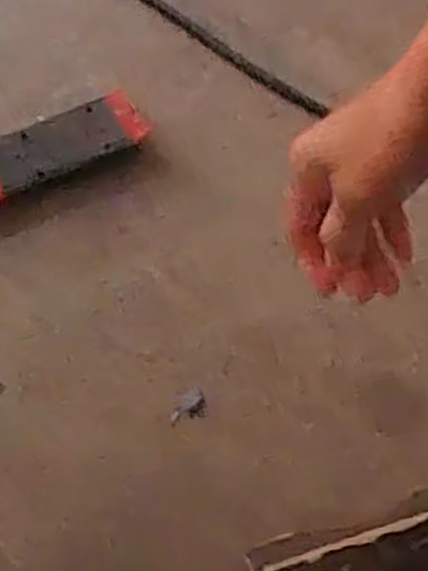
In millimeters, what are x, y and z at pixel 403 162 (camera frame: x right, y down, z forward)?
(88, -58, 389)

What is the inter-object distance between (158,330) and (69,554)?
19.6cm

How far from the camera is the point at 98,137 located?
0.72 m

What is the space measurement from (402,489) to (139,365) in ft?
0.79

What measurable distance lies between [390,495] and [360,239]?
0.36 meters

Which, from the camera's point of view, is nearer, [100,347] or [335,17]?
[100,347]

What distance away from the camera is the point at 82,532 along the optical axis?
0.67 meters

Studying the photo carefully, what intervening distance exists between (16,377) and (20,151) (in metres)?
0.20

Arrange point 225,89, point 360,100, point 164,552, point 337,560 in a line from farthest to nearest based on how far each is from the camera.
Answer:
point 225,89
point 164,552
point 337,560
point 360,100

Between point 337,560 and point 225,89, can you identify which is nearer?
point 337,560

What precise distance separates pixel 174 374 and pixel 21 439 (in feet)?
0.46

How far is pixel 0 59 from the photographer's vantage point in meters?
0.75

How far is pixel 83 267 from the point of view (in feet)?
2.35

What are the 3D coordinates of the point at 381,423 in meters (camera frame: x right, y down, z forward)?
(0.141, 0.116, 0.732)

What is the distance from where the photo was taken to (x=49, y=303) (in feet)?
2.32

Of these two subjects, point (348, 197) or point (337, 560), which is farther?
point (337, 560)

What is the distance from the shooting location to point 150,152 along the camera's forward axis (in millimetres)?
728

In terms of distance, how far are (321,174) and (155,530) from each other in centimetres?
39.0

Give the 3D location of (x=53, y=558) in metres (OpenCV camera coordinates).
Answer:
(-0.129, 0.215, 0.659)

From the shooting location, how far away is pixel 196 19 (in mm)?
795

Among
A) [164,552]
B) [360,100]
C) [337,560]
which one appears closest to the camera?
[360,100]

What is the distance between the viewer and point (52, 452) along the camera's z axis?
676mm

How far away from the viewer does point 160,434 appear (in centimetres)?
70.0
